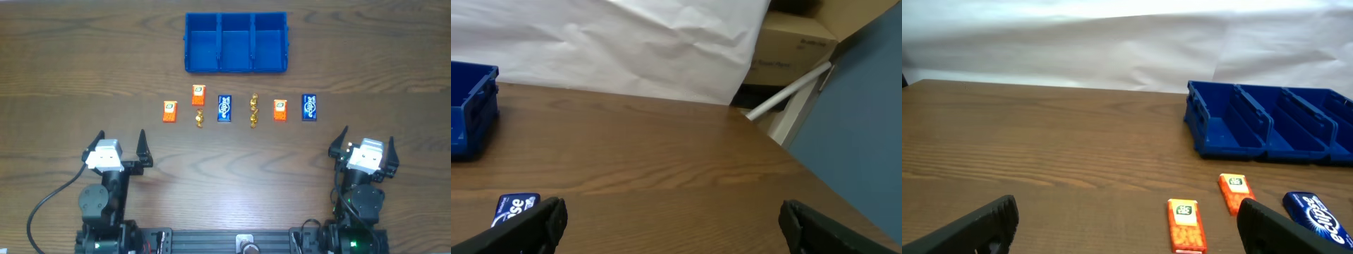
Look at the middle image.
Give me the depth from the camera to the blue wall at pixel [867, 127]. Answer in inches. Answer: Roughly 27.0 inches from the viewpoint.
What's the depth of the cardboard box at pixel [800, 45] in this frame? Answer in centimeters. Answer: I'd say 71.5 centimeters.
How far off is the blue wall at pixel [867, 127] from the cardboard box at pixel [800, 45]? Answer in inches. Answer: I'd say 12.5 inches.
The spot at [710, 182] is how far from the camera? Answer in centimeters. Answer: Maybe 40.3 centimeters.
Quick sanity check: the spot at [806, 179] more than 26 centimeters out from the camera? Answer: yes
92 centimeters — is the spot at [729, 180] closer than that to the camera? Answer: yes
